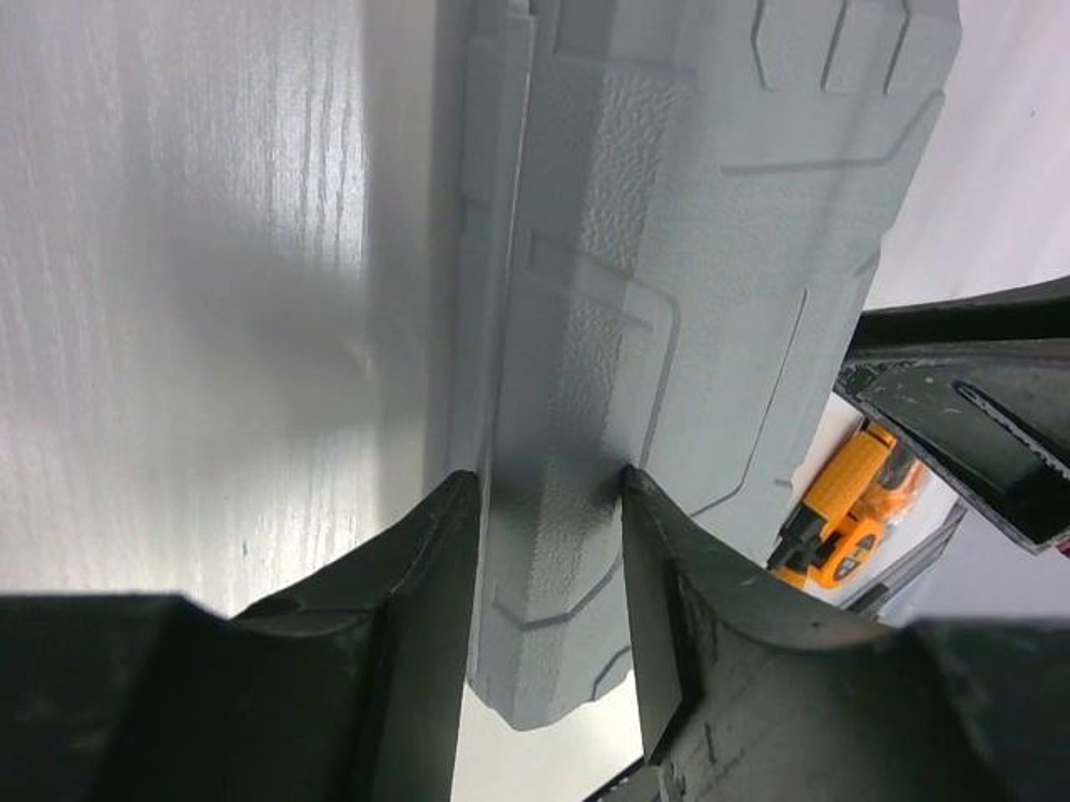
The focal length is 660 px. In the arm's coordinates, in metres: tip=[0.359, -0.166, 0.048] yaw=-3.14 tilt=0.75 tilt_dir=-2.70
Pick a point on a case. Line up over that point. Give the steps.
Case: pixel (719, 218)
Spot straight below the gripper: (547, 486)
Gap right in the picture ≈ 0.026 m
Gap up in the picture ≈ 0.060 m
Picture right, in the arm's axes = (cos(yaw), sin(yaw)) = (cos(-3.14), sin(-3.14)) = (-1.000, -0.002)
Picture up, in the arm's axes = (-sin(yaw), cos(yaw)) = (0.002, -1.000)
Move = gap right × picture right + gap up × picture up = 0.026 × (-1.000, -0.002) + 0.060 × (0.002, -1.000) = (-0.026, -0.060) m
New position = tip + move = (0.359, -0.166) + (-0.026, -0.060) = (0.333, -0.226) m
Distance to move = √((-0.026)² + (-0.060)²) = 0.065 m
Already lined up (within 0.02 m)? 0.065 ≥ 0.02, so no
